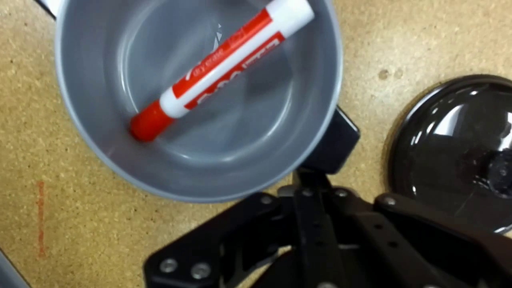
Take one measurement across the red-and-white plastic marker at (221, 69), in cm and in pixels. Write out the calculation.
True size ≈ 1.5 cm
Opposite edges: (210, 54), (229, 80)
Apparent size = √((229 - 210)² + (80 - 54)²) = 32 px
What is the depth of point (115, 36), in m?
0.164
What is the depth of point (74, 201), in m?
0.196
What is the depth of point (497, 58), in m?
0.201
